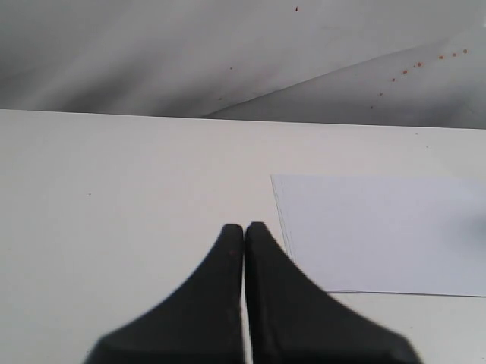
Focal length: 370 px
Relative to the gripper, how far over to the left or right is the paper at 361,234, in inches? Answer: Right: 5.5 inches
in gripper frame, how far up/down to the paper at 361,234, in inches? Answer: Down: 6.3 inches
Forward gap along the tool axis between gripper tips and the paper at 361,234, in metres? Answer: 0.284 metres
